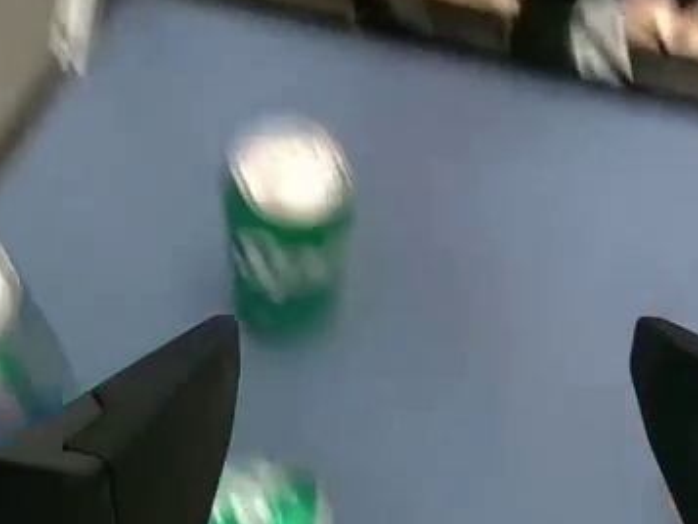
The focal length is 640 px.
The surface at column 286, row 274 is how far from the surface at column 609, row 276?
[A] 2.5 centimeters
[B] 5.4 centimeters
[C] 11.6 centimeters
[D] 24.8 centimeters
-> [D]
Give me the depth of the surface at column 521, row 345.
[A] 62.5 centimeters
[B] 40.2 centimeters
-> [B]
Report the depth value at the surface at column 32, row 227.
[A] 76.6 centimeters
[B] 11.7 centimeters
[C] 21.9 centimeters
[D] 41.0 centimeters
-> [D]
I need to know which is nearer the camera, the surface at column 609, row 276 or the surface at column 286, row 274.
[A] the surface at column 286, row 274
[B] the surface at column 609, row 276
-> [A]
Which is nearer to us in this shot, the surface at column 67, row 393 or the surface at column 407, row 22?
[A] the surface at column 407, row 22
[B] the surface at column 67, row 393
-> [B]
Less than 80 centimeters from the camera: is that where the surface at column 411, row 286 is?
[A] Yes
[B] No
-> [A]
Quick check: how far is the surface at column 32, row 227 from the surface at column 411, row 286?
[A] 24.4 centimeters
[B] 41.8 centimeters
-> [A]
